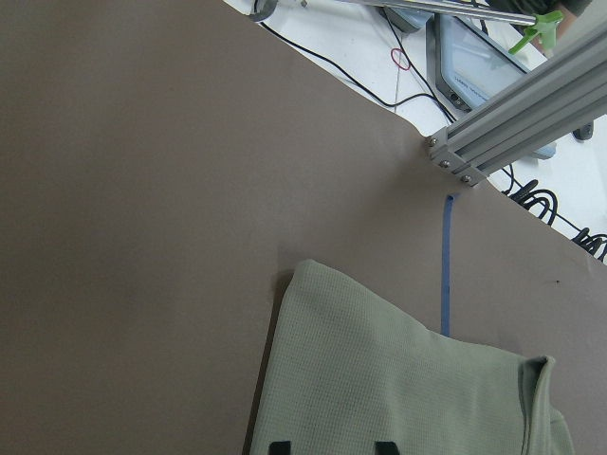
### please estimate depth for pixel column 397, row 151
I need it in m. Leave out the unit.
0.431

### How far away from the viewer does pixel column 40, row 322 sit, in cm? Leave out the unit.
21.5

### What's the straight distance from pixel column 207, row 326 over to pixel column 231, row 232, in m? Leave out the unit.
0.065

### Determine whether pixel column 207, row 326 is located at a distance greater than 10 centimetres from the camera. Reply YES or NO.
YES

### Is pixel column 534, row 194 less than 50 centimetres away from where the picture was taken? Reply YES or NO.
NO

